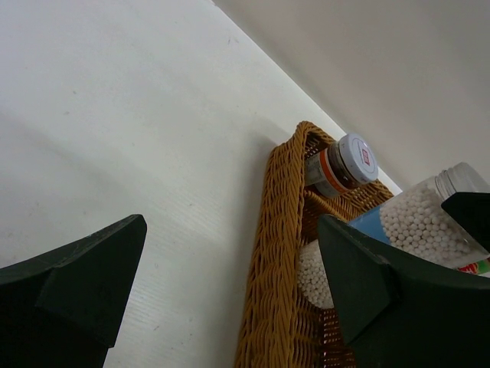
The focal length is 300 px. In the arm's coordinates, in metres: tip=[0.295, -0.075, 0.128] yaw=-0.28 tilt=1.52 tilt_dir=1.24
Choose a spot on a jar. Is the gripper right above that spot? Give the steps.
Jar: at (346, 165)
Going straight down, the gripper lands at: (132, 278)
Gap right in the image ≈ 0.171 m
Gap up in the image ≈ 0.137 m
Image right, in the arm's axes = (cos(yaw), sin(yaw)) = (cos(-0.28), sin(-0.28)) = (0.961, -0.276)
Image up, in the arm's axes = (-sin(yaw), cos(yaw)) = (0.276, 0.961)
Move = gap right × image right + gap up × image up = 0.171 × (0.961, -0.276) + 0.137 × (0.276, 0.961) = (0.202, 0.084) m
Goal = tip + move = (0.295, -0.075) + (0.202, 0.084) = (0.497, 0.009) m
Distance to move = √(0.202² + 0.084²) = 0.219 m
Lined up (within 0.02 m)? 0.219 ≥ 0.02, so no
